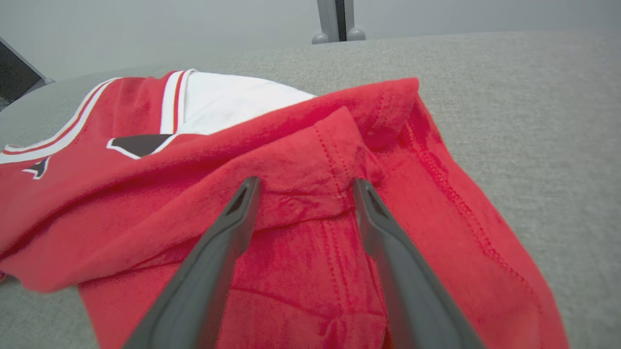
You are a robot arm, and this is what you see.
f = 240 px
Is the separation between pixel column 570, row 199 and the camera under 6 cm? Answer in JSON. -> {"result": false}
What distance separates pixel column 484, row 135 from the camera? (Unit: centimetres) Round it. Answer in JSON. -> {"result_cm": 14}
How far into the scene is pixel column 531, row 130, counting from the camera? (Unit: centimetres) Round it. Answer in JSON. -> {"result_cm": 13}
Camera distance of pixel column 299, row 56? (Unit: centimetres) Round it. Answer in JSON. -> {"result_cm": 25}
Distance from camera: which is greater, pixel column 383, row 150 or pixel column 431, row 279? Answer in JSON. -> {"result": "pixel column 383, row 150"}
